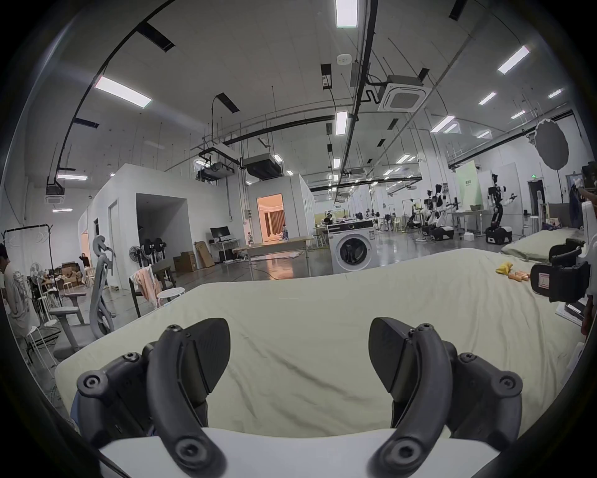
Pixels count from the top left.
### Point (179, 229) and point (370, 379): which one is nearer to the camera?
Point (370, 379)

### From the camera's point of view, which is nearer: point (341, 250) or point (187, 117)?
Point (341, 250)

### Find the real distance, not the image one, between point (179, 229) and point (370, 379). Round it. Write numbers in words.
Six hundred thirty-two centimetres

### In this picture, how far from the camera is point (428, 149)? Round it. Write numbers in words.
Five hundred twenty-seven centimetres

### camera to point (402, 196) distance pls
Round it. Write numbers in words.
Seven hundred thirty-seven centimetres

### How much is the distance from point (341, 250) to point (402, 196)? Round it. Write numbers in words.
Seven hundred ten centimetres

